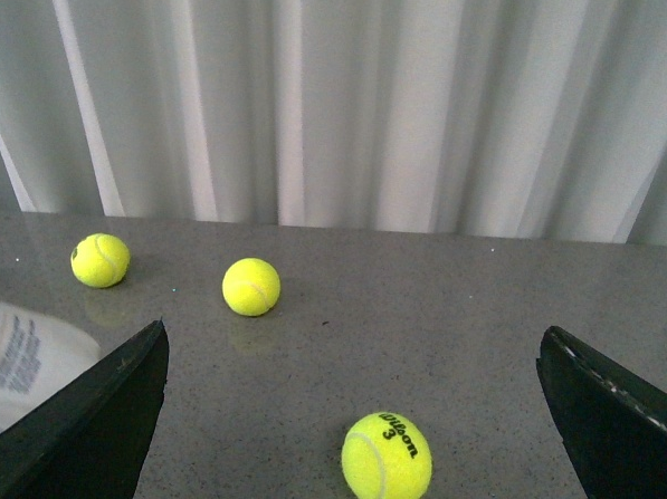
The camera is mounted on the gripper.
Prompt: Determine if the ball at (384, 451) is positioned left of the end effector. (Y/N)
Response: N.

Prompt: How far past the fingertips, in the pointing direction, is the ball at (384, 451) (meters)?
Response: 0.124

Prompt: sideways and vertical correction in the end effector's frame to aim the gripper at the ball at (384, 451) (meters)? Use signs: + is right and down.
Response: 0.046, 0.226

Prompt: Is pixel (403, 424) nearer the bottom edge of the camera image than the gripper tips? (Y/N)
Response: Y.

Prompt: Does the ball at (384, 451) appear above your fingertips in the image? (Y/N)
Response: N.

